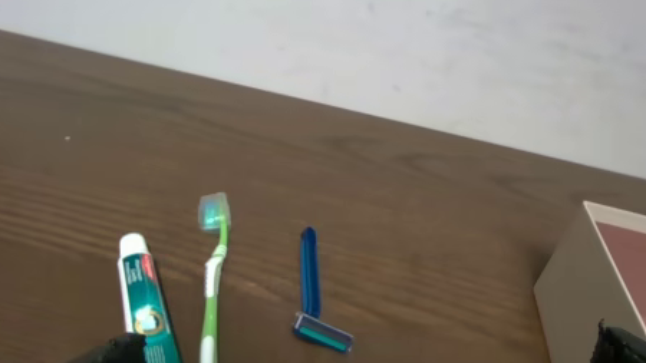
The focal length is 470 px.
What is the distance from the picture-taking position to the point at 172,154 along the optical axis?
1.502ft

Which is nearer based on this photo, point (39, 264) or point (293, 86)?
point (39, 264)

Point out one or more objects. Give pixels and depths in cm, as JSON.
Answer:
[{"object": "container", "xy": [573, 299], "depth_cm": 28.8}]

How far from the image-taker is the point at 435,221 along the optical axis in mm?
434

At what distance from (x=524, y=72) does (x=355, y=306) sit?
390mm

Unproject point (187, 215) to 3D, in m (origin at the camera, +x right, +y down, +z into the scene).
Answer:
(-0.108, 0.028, 0.384)

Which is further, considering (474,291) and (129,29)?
(129,29)

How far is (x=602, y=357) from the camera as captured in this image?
8.7 centimetres

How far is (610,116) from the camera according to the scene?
1.863 ft

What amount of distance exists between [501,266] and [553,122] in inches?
11.06

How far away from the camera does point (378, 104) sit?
0.609 m

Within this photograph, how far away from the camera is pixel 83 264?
324mm

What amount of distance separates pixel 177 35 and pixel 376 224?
1.217ft

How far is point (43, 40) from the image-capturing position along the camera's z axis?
0.631 metres

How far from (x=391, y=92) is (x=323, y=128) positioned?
0.108 m

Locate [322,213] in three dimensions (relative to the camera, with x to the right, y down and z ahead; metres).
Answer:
(0.000, 0.028, 0.418)

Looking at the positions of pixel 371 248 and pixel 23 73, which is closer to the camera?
pixel 371 248

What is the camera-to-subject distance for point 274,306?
1.044 ft
